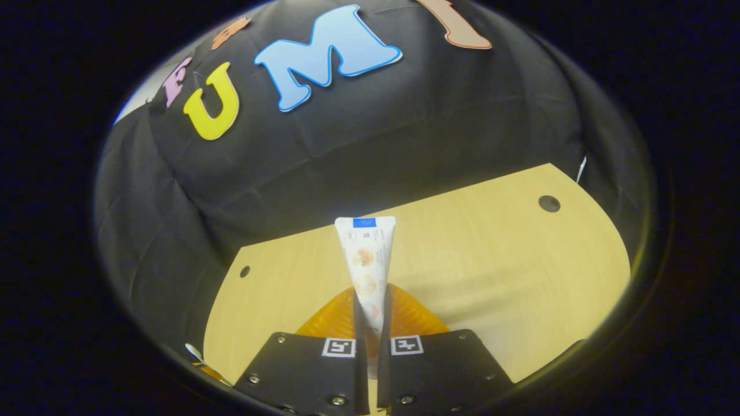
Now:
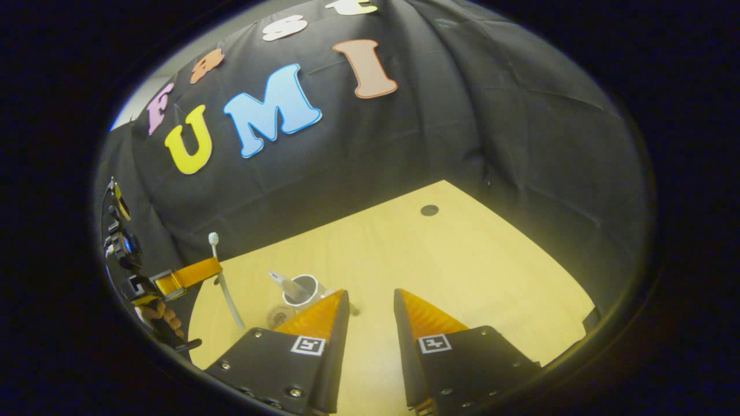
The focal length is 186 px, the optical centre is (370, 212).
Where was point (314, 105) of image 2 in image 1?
[389, 43]
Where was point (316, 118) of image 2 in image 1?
[393, 58]
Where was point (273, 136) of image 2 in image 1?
[325, 81]
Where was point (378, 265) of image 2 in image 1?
[498, 288]
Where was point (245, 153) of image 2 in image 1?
[284, 106]
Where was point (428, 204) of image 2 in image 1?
[545, 194]
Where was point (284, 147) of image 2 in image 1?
[343, 93]
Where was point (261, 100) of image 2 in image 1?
[307, 42]
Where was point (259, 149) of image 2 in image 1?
[304, 99]
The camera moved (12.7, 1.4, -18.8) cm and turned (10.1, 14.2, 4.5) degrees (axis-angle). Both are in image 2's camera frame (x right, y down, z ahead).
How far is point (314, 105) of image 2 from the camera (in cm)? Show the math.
Same point in image 1: (389, 43)
Lens distortion: too large to triangulate
Depth: about 50.5 cm
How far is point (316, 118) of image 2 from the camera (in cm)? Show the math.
Same point in image 1: (393, 58)
Lens distortion: too large to triangulate
Depth: about 53.1 cm
